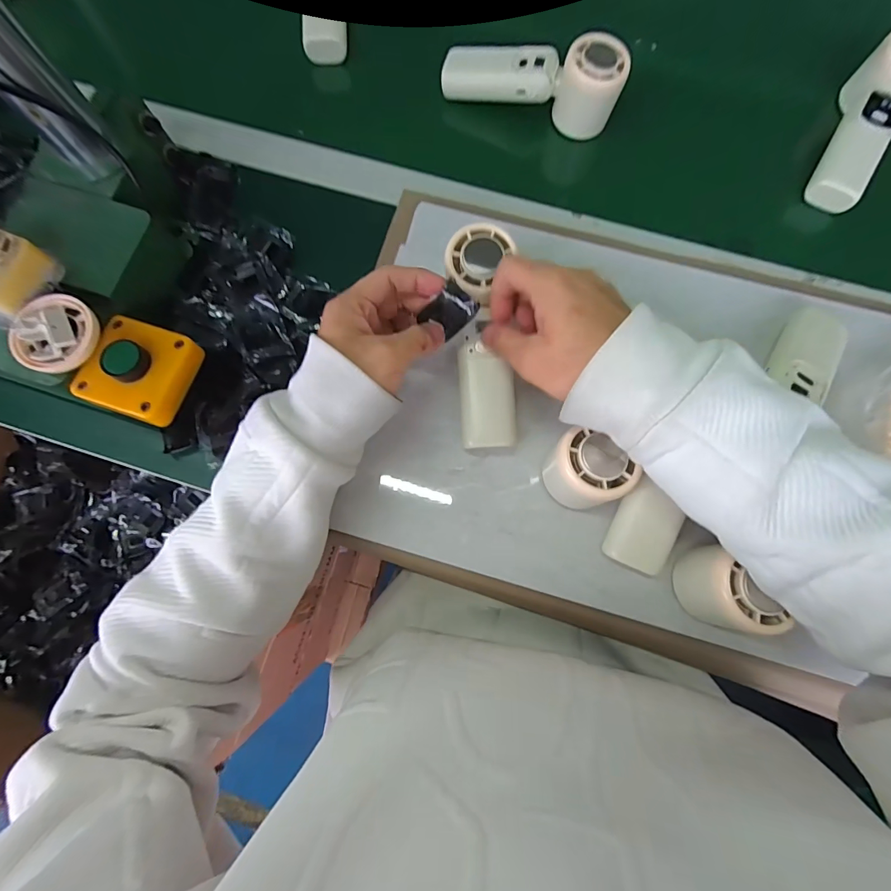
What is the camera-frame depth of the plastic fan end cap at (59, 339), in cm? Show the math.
Edge pixels: (7, 333), (100, 333)
Actual size across the view ≈ 6.6 cm
Apparent size = 100 - 7 = 93 px
Focal length ≈ 420 px
Depth = focal length * actual size / apparent size = 420 * 6.6 / 93 = 29.8 cm
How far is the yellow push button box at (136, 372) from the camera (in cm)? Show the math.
Edge pixels: (78, 369), (178, 412)
Actual size across the view ≈ 8.2 cm
Apparent size = sqrt((178 - 78)^2 + (412 - 369)^2) = 109 px
Depth = focal length * actual size / apparent size = 420 * 8.2 / 109 = 31.6 cm
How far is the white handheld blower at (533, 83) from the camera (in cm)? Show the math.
Edge pixels: (448, 49), (616, 103)
Actual size across the view ≈ 16.6 cm
Apparent size = sqrt((616 - 448)^2 + (103 - 49)^2) = 176 px
Depth = focal length * actual size / apparent size = 420 * 16.6 / 176 = 39.6 cm
